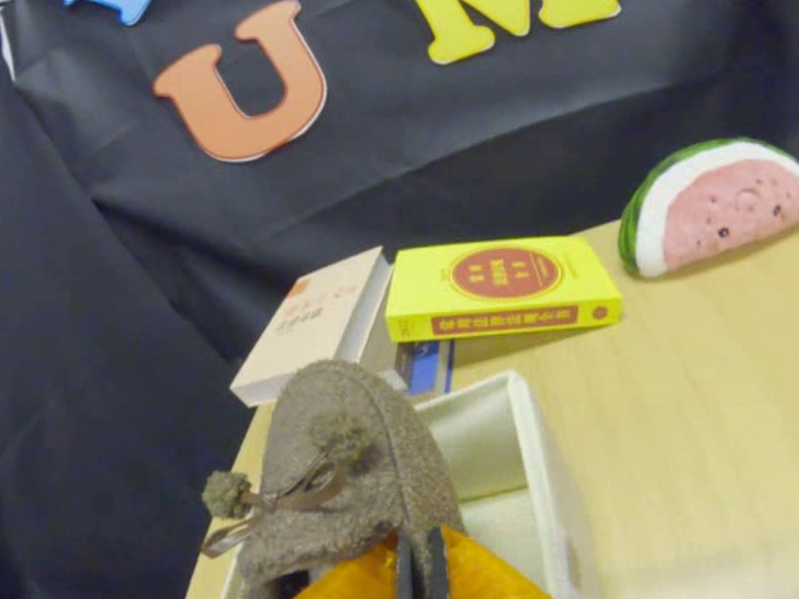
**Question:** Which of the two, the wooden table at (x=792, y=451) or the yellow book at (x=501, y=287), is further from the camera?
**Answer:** yellow book

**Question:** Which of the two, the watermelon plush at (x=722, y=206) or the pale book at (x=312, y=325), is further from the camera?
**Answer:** pale book

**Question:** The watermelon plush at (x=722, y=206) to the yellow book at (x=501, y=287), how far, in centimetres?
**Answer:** 30.2

